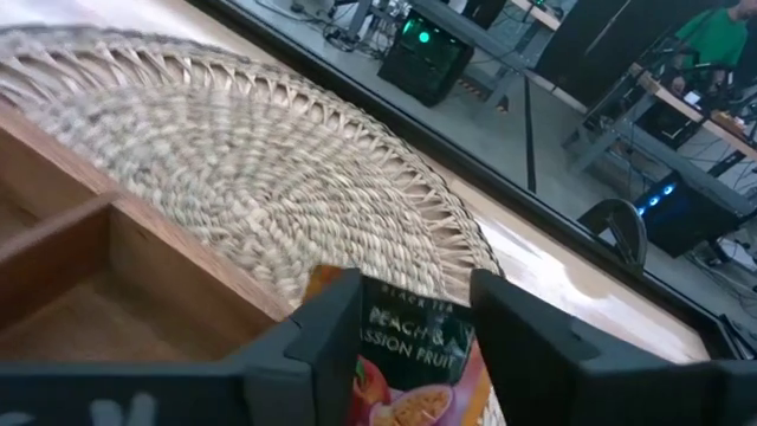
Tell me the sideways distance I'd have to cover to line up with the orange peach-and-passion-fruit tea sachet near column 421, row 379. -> right 0.2 centimeters
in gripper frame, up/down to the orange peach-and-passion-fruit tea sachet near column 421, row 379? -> down 2.8 centimeters
